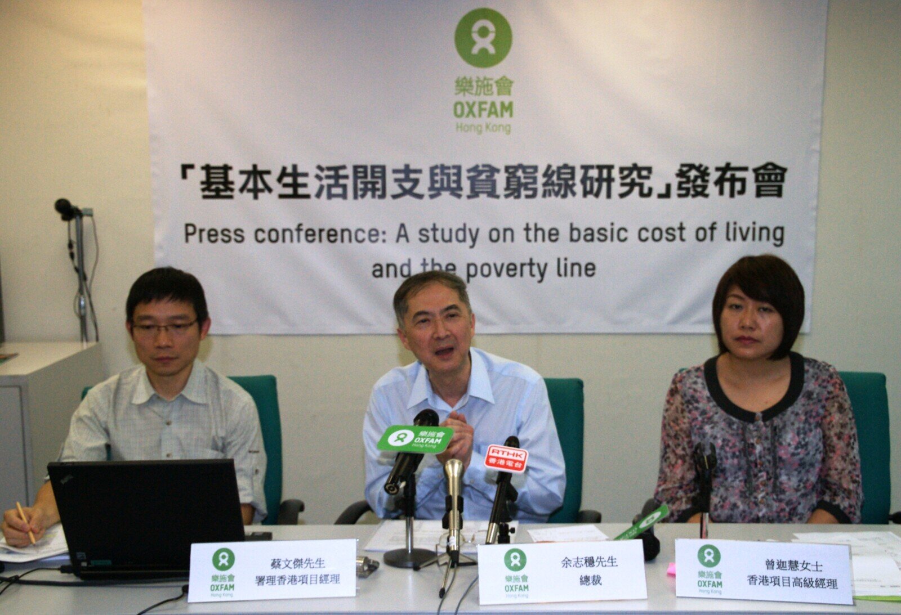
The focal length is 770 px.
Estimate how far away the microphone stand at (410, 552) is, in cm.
164.9
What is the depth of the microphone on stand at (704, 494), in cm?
158.5
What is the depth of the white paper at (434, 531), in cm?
182.5
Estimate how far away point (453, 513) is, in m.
1.518
